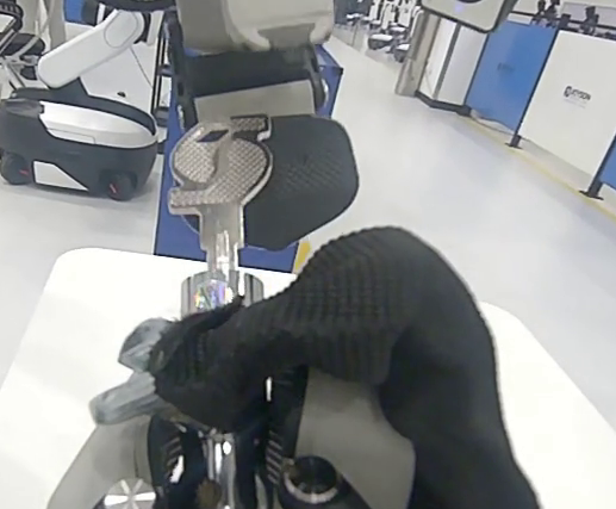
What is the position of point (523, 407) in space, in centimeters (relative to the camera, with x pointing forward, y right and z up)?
(61.4, 22.5, -15.9)

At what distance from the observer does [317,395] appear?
9.2 cm

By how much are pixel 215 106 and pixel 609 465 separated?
0.553m

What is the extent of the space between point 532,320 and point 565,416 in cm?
193.6

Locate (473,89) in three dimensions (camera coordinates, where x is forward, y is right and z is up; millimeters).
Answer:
(6129, 1583, 1521)

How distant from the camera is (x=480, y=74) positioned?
6091mm

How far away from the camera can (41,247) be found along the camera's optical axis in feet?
6.966

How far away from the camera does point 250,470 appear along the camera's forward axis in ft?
0.333

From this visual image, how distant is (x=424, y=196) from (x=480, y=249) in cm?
71.6

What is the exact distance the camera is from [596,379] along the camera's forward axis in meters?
2.117

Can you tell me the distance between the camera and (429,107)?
6.175 m

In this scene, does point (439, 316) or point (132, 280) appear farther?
point (132, 280)

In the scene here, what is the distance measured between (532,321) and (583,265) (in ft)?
3.285

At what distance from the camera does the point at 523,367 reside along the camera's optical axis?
0.688 meters

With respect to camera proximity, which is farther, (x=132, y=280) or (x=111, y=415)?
(x=132, y=280)

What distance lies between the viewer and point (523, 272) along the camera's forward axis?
9.625ft

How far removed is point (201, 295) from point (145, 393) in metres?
0.025

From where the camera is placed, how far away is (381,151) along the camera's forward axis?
4.378 metres

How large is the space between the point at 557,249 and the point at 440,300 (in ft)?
11.604

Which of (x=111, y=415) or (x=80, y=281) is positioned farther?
(x=80, y=281)

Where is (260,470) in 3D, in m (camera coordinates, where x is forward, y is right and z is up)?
(0.102, -0.007, -0.040)
